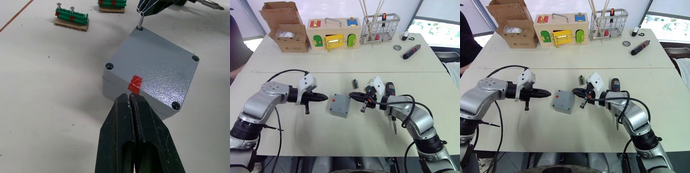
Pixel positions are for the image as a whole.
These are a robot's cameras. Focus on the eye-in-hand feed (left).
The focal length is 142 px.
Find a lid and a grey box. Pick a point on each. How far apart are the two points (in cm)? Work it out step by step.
Lid: pixel (157, 68), depth ≈ 13.7 cm
Grey box: pixel (115, 88), depth ≈ 14.5 cm
Gap in the image plane ≈ 4.6 cm
Depth gap = 14.5 − 13.7 = 0.8 cm
Straight-line distance = √(gap in the image plane² + depth gap²) = √(4.6² + 0.8²) = 4.7 cm
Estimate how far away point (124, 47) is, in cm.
14.2
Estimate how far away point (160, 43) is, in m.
0.153
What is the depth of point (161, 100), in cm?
12.1
